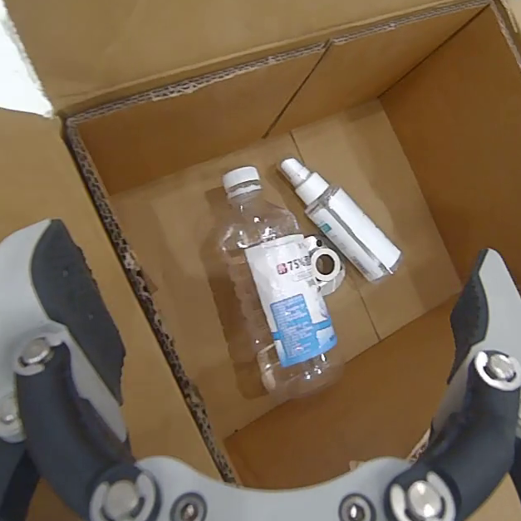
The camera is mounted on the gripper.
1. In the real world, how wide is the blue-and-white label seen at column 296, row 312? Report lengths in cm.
Approximately 4.4 cm.
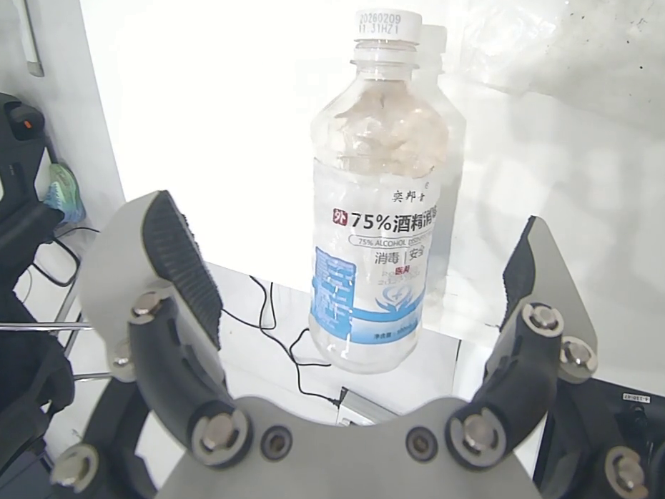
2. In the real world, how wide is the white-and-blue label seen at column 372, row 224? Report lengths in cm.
Approximately 5.3 cm.
